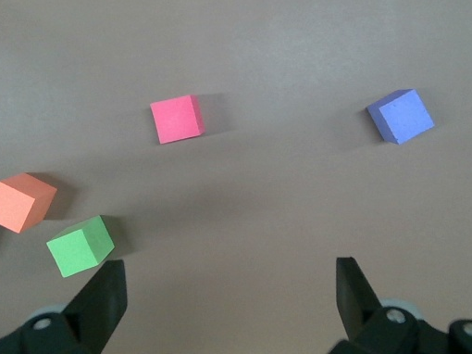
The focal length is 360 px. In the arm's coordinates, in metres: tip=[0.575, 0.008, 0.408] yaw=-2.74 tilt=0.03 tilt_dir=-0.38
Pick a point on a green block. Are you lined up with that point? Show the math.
Green block: at (83, 245)
Where the gripper would land: (252, 146)
Gap right in the image ≈ -0.250 m
Gap up in the image ≈ -0.136 m
Image right, in the arm's axes = (cos(yaw), sin(yaw)) = (cos(-2.74), sin(-2.74)) = (-0.920, -0.391)
Image up, in the arm's axes = (-sin(yaw), cos(yaw)) = (0.391, -0.920)
Move = gap right * image right + gap up * image up = -0.250 * (-0.920, -0.391) + (-0.136) * (0.391, -0.920) = (0.177, 0.223) m
New position = tip + move = (0.575, 0.008) + (0.177, 0.223) = (0.752, 0.231) m
Length of the move = sqrt(0.177^2 + 0.223^2) = 0.285 m
Lined up (within 0.02 m)? 0.285 >= 0.02, so no
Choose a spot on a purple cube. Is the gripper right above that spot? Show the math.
Purple cube: at (400, 115)
Where the gripper would land: (252, 146)
Gap right in the image ≈ 0.213 m
Gap up in the image ≈ 0.049 m
Image right, in the arm's axes = (cos(yaw), sin(yaw)) = (cos(-2.74), sin(-2.74)) = (-0.920, -0.391)
Image up, in the arm's axes = (-sin(yaw), cos(yaw)) = (0.391, -0.920)
Move = gap right * image right + gap up * image up = 0.213 * (-0.920, -0.391) + 0.049 * (0.391, -0.920) = (-0.177, -0.128) m
New position = tip + move = (0.575, 0.008) + (-0.177, -0.128) = (0.398, -0.120) m
Length of the move = sqrt((-0.177)^2 + (-0.128)^2) = 0.218 m
Lined up (within 0.02 m)? 0.218 >= 0.02, so no
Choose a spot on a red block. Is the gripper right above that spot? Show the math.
Red block: at (178, 117)
Where the gripper would land: (252, 146)
Gap right in the image ≈ -0.103 m
Gap up in the image ≈ 0.051 m
Image right, in the arm's axes = (cos(yaw), sin(yaw)) = (cos(-2.74), sin(-2.74)) = (-0.920, -0.391)
Image up, in the arm's axes = (-sin(yaw), cos(yaw)) = (0.391, -0.920)
Move = gap right * image right + gap up * image up = -0.103 * (-0.920, -0.391) + 0.051 * (0.391, -0.920) = (0.115, -0.007) m
New position = tip + move = (0.575, 0.008) + (0.115, -0.007) = (0.690, 0.001) m
Length of the move = sqrt(0.115^2 + (-0.007)^2) = 0.115 m
Lined up (within 0.02 m)? 0.115 >= 0.02, so no
